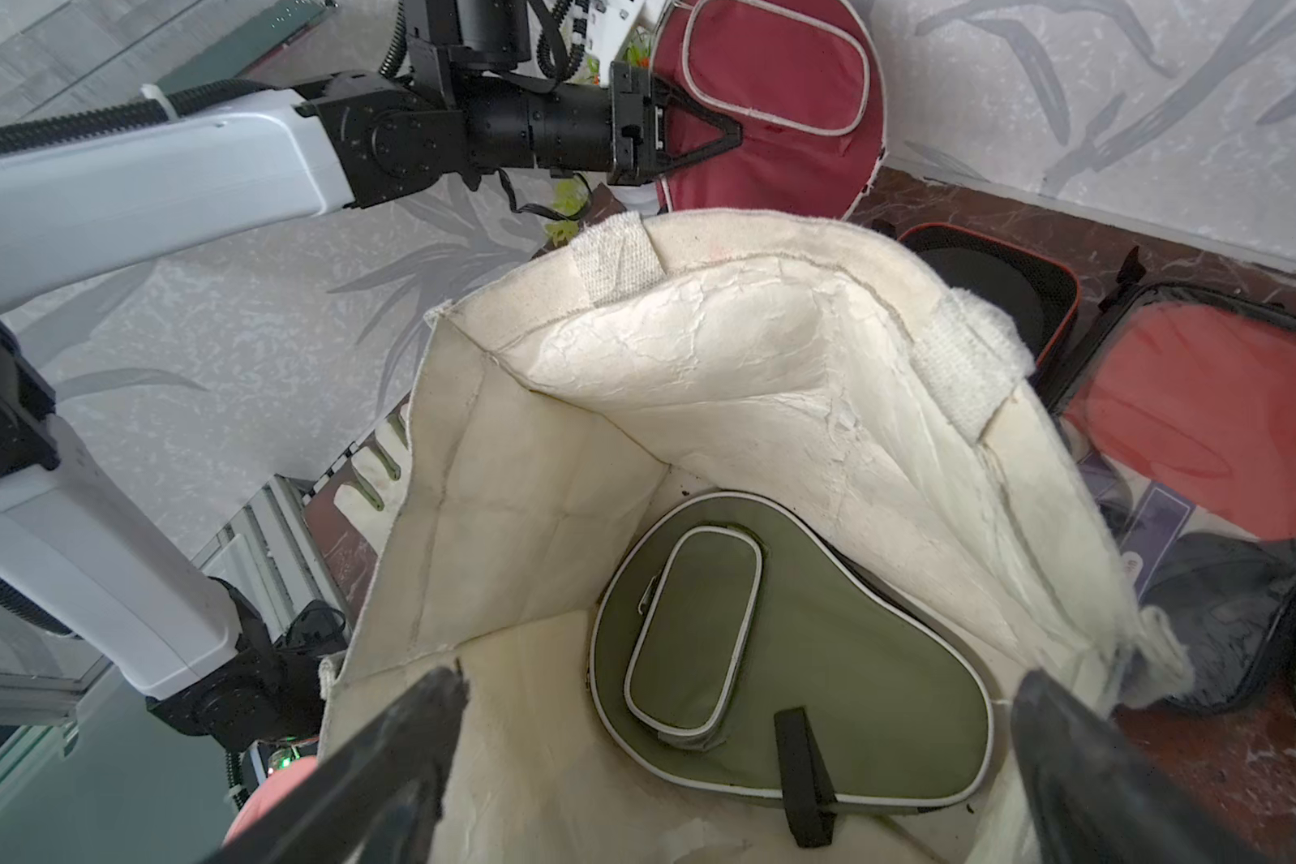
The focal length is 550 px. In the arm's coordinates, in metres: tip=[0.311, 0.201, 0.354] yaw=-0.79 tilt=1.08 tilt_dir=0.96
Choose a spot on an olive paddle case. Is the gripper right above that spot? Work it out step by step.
Olive paddle case: pixel (880, 648)
Going straight down, the gripper lands at: (886, 753)
Gap right in the picture ~ 0.004 m
Gap up in the picture ~ 0.057 m
Picture right, in the arm's axes = (cos(yaw), sin(yaw)) = (cos(-0.79), sin(-0.79)) = (0.704, -0.710)
Picture up, in the arm's axes = (-sin(yaw), cos(yaw)) = (0.710, 0.704)
Move = gap right * picture right + gap up * picture up = 0.004 * (0.704, -0.710) + 0.057 * (0.710, 0.704) = (0.043, 0.037) m
New position = tip + move = (0.311, 0.201) + (0.043, 0.037) = (0.354, 0.238) m
Distance to move = sqrt(0.043**2 + 0.037**2) = 0.057 m
Lined up (within 0.02 m)? 0.057 >= 0.02, so no
